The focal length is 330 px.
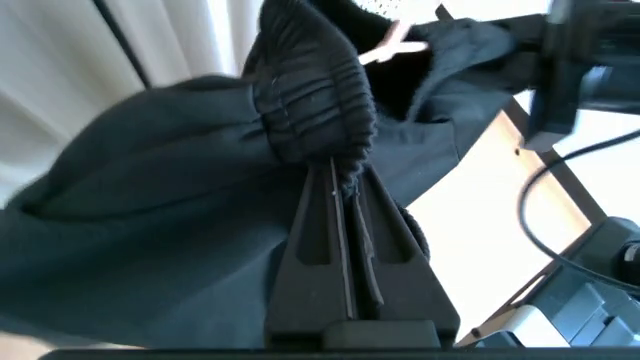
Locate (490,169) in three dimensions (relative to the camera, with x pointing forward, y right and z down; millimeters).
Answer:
(1454, 784, -51)

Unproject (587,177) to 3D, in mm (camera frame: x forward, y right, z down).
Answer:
(1387, 1171, -15)

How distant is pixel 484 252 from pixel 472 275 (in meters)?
0.114

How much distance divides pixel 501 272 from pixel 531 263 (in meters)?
0.150

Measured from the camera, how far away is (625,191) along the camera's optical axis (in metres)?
1.298

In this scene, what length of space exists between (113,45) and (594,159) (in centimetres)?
171.9

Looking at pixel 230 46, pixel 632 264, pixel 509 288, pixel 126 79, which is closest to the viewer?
pixel 632 264

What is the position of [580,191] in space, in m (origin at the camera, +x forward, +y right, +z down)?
(1.425, 1.171, 0.047)

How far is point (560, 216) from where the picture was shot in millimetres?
1439

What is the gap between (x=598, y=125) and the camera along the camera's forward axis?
48.80 inches

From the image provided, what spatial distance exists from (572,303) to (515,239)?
1071 millimetres

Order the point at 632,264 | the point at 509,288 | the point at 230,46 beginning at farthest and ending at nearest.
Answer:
the point at 509,288 > the point at 230,46 > the point at 632,264

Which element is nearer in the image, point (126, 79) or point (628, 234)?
point (628, 234)

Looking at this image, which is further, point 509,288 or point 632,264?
point 509,288

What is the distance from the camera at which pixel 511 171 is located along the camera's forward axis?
1.469m

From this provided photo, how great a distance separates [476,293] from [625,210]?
72.7 centimetres

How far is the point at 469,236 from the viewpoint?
134.6 centimetres

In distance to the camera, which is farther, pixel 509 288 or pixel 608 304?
pixel 509 288

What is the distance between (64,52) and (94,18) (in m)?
0.129

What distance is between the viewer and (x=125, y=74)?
2.484ft

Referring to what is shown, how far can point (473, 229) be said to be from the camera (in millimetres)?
1357

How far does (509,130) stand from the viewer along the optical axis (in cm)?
153.2

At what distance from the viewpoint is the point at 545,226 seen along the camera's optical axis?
1.415 metres
